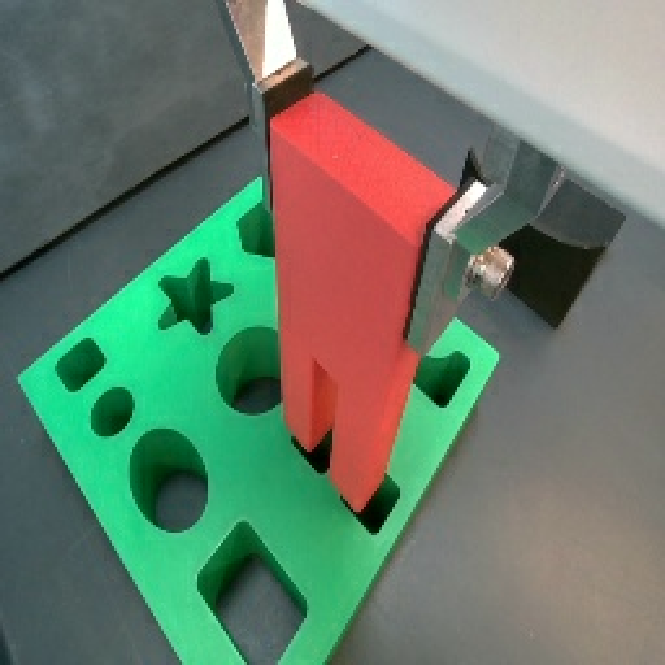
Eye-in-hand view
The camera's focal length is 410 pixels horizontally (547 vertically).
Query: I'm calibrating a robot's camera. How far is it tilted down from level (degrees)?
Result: 53
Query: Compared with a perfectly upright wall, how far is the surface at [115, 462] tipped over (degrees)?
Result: 90
